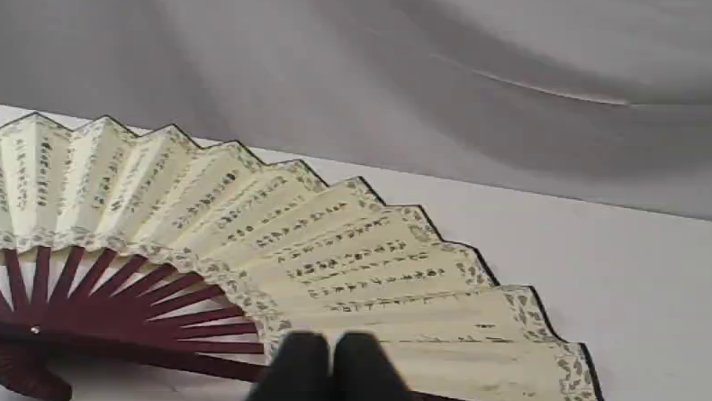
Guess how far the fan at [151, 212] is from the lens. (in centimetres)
Somewhere near 54.4 centimetres.
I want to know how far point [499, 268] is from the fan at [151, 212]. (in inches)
Roughly 9.6 inches.
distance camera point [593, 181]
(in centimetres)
Maybe 151.8 centimetres.
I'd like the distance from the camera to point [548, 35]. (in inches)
Depth: 54.7 inches.
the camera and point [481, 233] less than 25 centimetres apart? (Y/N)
N
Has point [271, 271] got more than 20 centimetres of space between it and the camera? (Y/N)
Y
